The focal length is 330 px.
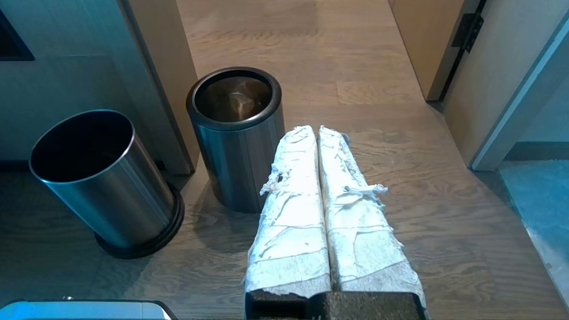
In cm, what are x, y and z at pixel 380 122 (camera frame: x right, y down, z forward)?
(31.9, -12.4, 107.6)

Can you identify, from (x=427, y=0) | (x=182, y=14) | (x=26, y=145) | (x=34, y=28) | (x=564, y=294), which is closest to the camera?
(x=34, y=28)

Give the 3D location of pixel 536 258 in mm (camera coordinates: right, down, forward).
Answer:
(605, 237, 769)

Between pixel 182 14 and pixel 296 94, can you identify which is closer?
pixel 296 94

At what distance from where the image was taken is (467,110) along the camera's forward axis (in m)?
0.93

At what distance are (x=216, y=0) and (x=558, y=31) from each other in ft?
4.90

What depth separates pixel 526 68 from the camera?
0.69 metres

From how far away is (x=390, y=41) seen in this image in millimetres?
1388

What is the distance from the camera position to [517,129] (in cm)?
79.3

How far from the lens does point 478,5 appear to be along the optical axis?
2.843 feet

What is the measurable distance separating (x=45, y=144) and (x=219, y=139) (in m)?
0.35

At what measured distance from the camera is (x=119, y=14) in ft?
1.90

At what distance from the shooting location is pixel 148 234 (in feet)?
2.58

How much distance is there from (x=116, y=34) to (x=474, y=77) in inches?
35.64

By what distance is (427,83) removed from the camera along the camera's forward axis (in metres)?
1.11

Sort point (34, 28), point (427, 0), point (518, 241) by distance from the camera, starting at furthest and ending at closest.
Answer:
point (427, 0) > point (518, 241) > point (34, 28)

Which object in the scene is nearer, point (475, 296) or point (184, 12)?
point (475, 296)

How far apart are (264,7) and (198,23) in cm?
34.0

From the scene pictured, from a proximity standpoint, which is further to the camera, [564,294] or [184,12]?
[184,12]

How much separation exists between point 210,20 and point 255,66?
17.66 inches

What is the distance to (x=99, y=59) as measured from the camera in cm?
66.8

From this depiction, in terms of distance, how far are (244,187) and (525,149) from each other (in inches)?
31.83

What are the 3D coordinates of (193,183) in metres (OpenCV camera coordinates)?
(-0.265, 0.070, 0.948)
